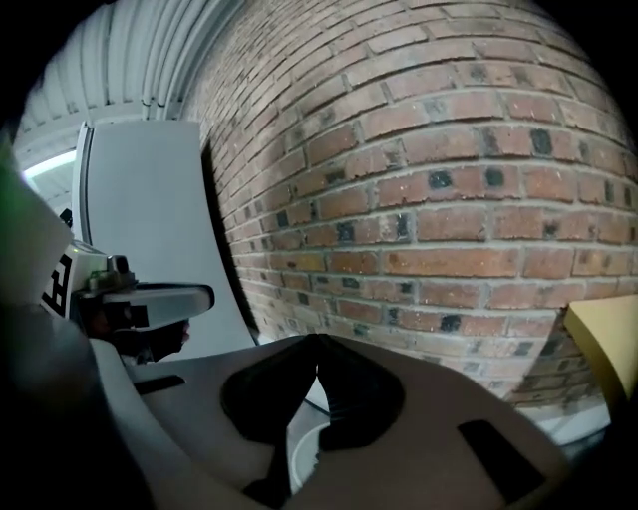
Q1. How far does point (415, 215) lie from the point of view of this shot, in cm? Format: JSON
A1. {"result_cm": 20.9}

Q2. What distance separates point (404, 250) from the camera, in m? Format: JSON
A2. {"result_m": 0.236}

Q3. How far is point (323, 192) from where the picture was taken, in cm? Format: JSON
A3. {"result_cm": 29.3}

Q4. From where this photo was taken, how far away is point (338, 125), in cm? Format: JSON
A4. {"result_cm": 22.4}

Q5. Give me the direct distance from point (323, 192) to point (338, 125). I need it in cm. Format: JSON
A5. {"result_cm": 13.6}

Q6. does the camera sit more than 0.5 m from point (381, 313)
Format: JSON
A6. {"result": false}

